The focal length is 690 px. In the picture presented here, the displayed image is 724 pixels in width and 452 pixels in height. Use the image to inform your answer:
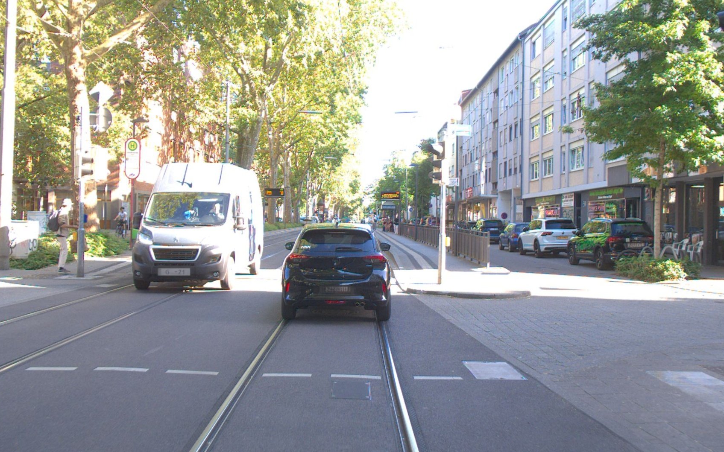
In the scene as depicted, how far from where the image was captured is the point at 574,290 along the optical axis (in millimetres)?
15222

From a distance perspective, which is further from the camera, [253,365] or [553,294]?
[553,294]

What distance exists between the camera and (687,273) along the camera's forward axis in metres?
19.0

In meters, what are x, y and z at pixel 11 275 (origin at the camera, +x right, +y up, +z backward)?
(-8.54, -1.15, -16.69)

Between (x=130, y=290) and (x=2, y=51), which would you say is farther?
(x=2, y=51)

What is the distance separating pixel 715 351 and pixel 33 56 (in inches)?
1398

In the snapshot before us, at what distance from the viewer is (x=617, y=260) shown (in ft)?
68.2

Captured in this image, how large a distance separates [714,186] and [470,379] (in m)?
21.6

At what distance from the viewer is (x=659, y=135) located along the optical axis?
19.8 metres

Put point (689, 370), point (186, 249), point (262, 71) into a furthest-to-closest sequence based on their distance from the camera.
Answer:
1. point (262, 71)
2. point (186, 249)
3. point (689, 370)

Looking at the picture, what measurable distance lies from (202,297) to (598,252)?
15.1 meters

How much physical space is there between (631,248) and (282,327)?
47.8 feet

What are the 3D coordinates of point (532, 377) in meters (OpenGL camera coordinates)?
(1.71, -1.45, -6.99)

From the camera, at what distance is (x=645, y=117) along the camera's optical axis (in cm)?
1925

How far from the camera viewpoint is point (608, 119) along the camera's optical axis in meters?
19.9

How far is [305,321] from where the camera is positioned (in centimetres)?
1031

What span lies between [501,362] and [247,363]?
2.77m

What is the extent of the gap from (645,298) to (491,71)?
55.5 meters

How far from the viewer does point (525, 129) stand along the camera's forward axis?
5228cm

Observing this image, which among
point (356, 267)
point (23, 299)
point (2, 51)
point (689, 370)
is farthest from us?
point (2, 51)

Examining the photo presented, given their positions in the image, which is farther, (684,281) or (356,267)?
(684,281)

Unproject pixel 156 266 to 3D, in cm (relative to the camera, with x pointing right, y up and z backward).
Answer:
(-415, -78, -1389)

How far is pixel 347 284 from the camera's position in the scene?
989 cm
